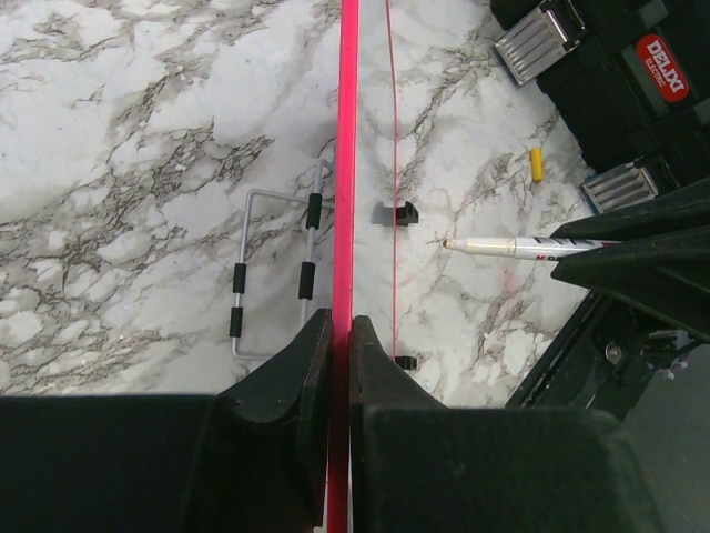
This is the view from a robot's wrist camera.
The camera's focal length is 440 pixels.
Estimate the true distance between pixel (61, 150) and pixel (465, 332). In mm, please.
415 mm.
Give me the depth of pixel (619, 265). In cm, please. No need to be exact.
17 cm.
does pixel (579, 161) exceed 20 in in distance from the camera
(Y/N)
Y.
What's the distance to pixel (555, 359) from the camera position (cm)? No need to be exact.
53 cm.
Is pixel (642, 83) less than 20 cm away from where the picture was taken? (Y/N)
N.
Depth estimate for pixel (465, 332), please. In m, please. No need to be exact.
0.48 m.
